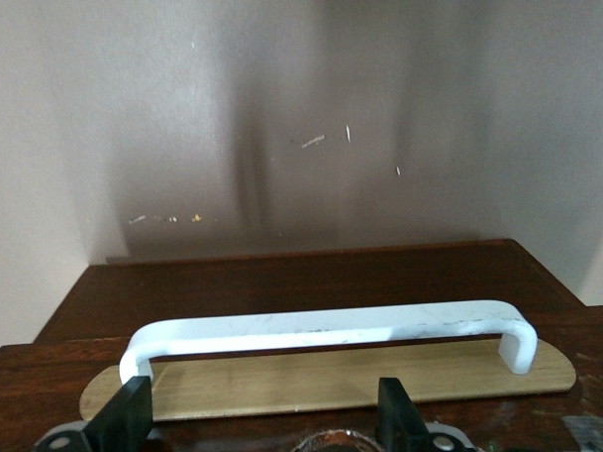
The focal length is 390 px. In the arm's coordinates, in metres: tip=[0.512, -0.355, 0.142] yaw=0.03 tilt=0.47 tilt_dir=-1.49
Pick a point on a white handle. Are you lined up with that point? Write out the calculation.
White handle: at (469, 317)
Spot straight below the gripper: (268, 218)
Offset right in the picture ≈ 0.088 m
Offset up in the picture ≈ 0.024 m, after correcting for the viewing angle (in raw pixels, the point is below the landing spot)
Picture right, in the arm's axes = (cos(yaw), sin(yaw)) = (cos(0.03), sin(0.03)) = (1.000, 0.030)
Picture up, in the arm's axes = (-sin(yaw), cos(yaw)) = (-0.030, 1.000)
Move = offset right · picture right + offset up · picture up = 0.088 · (1.000, 0.030) + 0.024 · (-0.030, 1.000) = (0.087, 0.027) m
Goal = tip + move = (0.512, -0.355) + (0.087, 0.027) = (0.599, -0.328) m
Distance to move = √(0.087² + 0.027²) = 0.091 m
Lined up (within 0.02 m)? 0.091 ≥ 0.02, so no
